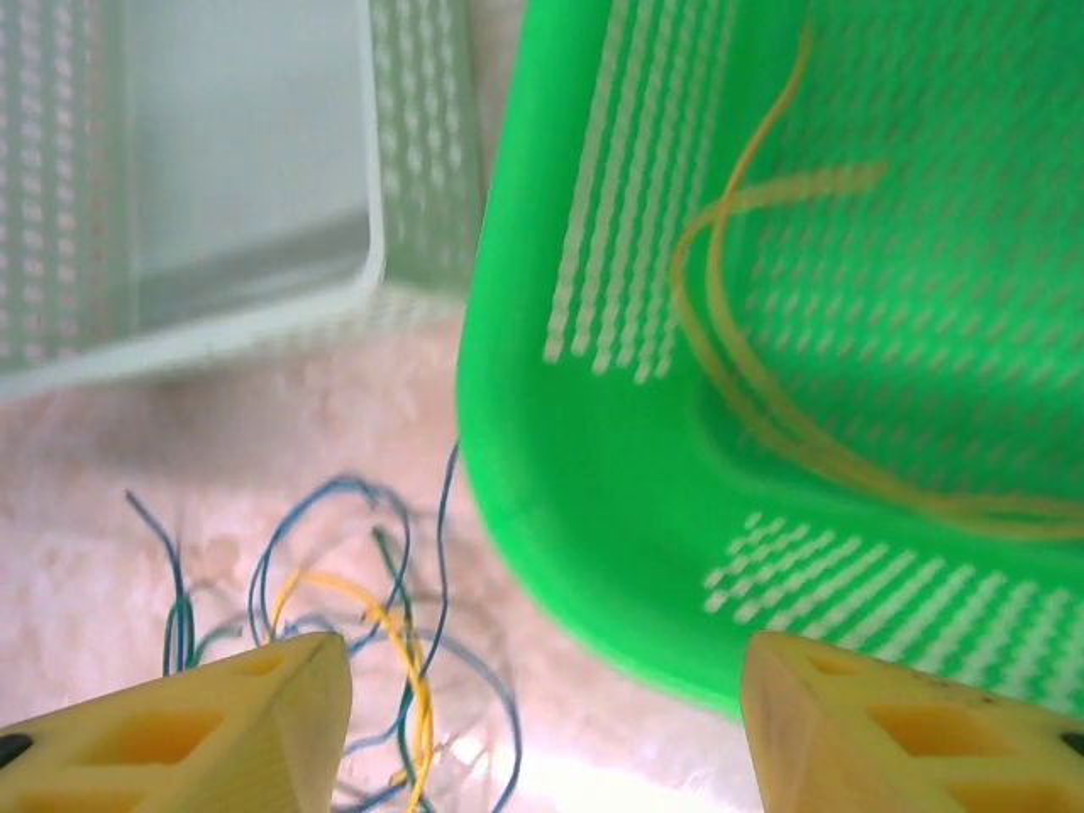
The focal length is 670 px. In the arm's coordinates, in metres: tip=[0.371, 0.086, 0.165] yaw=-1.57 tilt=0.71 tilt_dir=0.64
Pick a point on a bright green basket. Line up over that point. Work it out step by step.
Bright green basket: at (912, 309)
Spot straight below the gripper: (669, 598)
Offset right in the picture ≈ 0.055 m
Offset up in the picture ≈ 0.078 m
Picture right, in the arm's axes = (cos(yaw), sin(yaw)) = (cos(-1.57), sin(-1.57)) = (0.001, -1.000)
Picture up, in the arm's axes = (-sin(yaw), cos(yaw)) = (1.000, 0.001)
Move = offset right * picture right + offset up * picture up = 0.055 * (0.001, -1.000) + 0.078 * (1.000, 0.001) = (0.078, -0.055) m
New position = tip + move = (0.371, 0.086) + (0.078, -0.055) = (0.449, 0.031) m
Distance to move = sqrt(0.078^2 + (-0.055)^2) = 0.095 m
Lined up already (within 0.02 m)? 0.095 >= 0.02, so no
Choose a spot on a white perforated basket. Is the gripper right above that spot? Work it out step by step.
White perforated basket: at (239, 176)
Spot straight below the gripper: (669, 598)
Offset right in the picture ≈ -0.248 m
Offset up in the picture ≈ 0.184 m
Picture right, in the arm's axes = (cos(yaw), sin(yaw)) = (cos(-1.57), sin(-1.57)) = (0.001, -1.000)
Picture up, in the arm's axes = (-sin(yaw), cos(yaw)) = (1.000, 0.001)
Move = offset right * picture right + offset up * picture up = -0.248 * (0.001, -1.000) + 0.184 * (1.000, 0.001) = (0.184, 0.248) m
New position = tip + move = (0.371, 0.086) + (0.184, 0.248) = (0.555, 0.334) m
Distance to move = sqrt(0.184^2 + 0.248^2) = 0.309 m
Lined up (within 0.02 m)? 0.309 >= 0.02, so no
